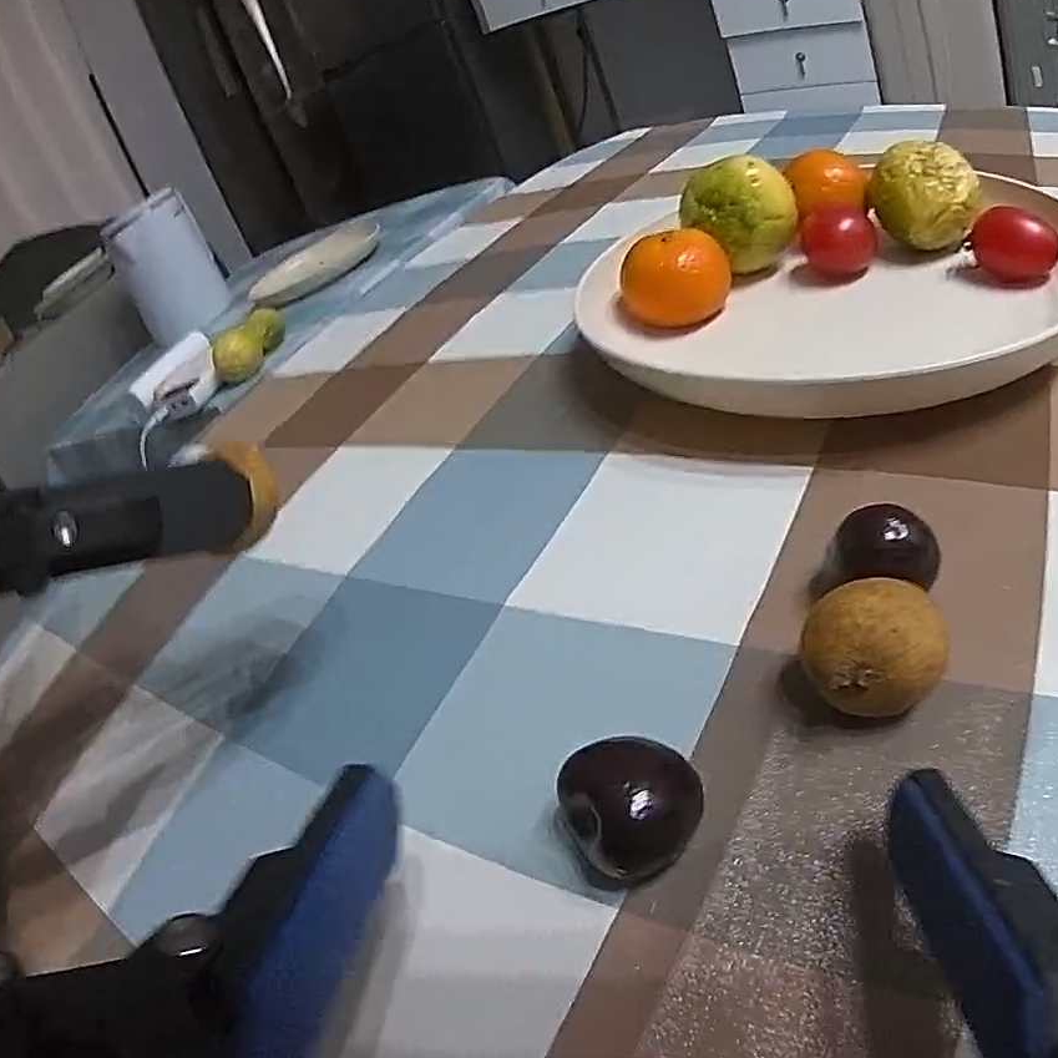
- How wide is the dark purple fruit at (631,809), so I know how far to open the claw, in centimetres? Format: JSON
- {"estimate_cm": 3}
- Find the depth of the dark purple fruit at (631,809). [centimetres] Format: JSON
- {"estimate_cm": 13}
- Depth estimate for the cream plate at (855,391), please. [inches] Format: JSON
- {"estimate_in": 8}
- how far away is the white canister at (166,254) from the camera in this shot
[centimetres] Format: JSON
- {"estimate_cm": 91}
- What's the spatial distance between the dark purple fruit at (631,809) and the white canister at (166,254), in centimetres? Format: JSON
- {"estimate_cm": 118}
